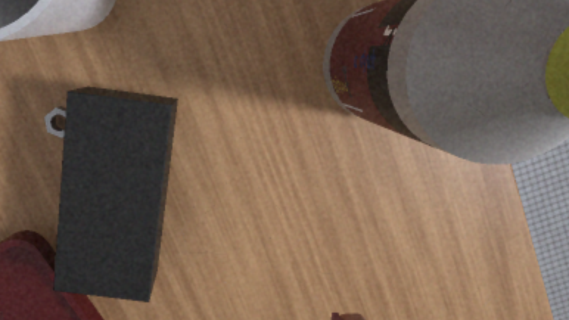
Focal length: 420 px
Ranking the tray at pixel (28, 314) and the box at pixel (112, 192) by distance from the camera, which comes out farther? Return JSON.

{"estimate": "tray"}

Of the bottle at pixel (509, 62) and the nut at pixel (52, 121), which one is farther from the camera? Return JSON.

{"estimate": "nut"}

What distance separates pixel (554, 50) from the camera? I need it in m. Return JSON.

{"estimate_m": 0.119}

